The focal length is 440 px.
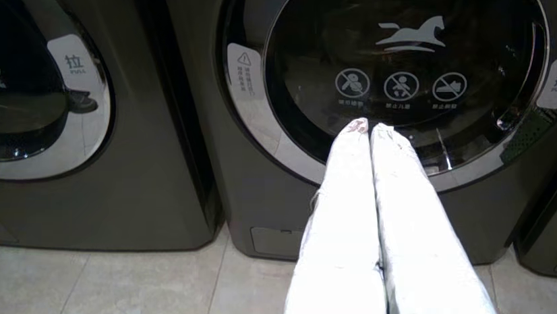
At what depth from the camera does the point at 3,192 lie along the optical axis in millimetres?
980

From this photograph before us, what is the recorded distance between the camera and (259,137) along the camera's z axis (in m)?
0.75

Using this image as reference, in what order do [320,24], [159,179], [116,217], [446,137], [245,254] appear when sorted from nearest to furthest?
[320,24], [446,137], [159,179], [116,217], [245,254]

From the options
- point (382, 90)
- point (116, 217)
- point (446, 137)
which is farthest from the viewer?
point (116, 217)

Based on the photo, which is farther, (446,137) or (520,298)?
(520,298)

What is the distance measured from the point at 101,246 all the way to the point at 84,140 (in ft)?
1.28

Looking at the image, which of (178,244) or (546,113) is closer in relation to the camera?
(546,113)

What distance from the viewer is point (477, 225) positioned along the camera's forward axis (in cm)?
89.3

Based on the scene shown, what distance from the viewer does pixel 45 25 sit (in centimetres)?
65.8

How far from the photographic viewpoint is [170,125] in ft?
2.67

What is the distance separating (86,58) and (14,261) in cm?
70.6

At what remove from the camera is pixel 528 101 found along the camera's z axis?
640 mm

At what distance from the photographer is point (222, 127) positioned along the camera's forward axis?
2.496 feet

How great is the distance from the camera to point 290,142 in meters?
0.74

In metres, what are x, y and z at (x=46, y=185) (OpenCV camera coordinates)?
(-0.457, 0.056, 0.939)

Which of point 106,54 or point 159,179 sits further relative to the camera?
point 159,179

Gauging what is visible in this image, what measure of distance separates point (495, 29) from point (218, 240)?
0.82 metres

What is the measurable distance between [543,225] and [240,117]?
0.69 metres

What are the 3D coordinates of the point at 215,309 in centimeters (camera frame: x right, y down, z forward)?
(-14.1, 34.5, 102.4)

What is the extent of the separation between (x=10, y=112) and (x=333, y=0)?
22.82 inches

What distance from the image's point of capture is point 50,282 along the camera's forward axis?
1.10 metres

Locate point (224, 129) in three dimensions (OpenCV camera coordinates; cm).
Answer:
(-8.8, -4.7, 76.4)

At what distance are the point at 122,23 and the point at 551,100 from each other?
63.8 centimetres
